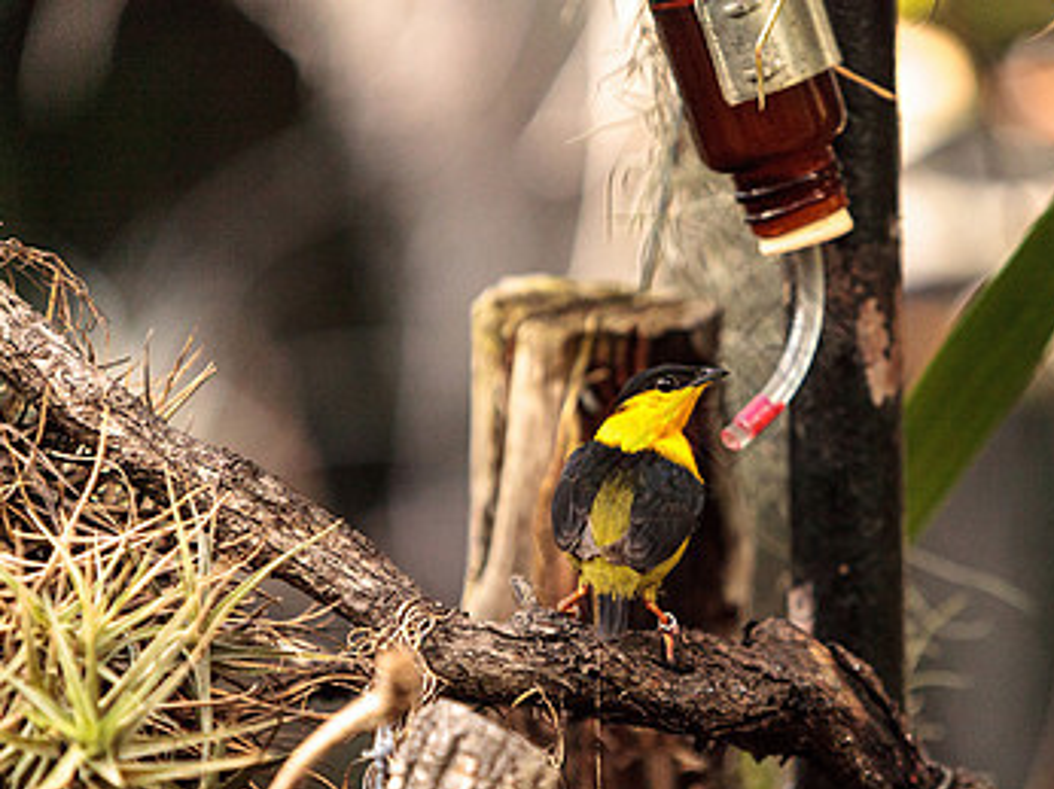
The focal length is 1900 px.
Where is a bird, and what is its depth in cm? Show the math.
Pixel: (632, 501)
Edge pixels: (601, 635), (665, 367)
Size in the image = √((665 - 601)² + (635 - 367)²) = 276 px
Real size ≈ 8.5 cm
Distance = focal length × real size / size in the image = 1900 × 8.5 / 276 = 58.5 cm
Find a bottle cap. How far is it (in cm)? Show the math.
Pixel: (808, 233)
Edge pixels: (760, 248), (851, 220)
Size in the image = √((851 - 760)² + (248 - 220)²) = 95 px
Real size ≈ 2.9 cm
Distance = focal length × real size / size in the image = 1900 × 2.9 / 95 = 58.0 cm
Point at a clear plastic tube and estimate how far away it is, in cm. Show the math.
Pixel: (790, 357)
Edge pixels: (741, 449), (820, 248)
Size in the image = √((820 - 741)² + (449 - 248)²) = 216 px
Real size ≈ 6.8 cm
Distance = focal length × real size / size in the image = 1900 × 6.8 / 216 = 59.8 cm
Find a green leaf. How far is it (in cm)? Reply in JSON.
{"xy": [1006, 333], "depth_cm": 72.1}
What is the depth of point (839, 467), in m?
0.682
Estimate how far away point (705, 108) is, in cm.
57.4
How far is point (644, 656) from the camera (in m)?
0.571
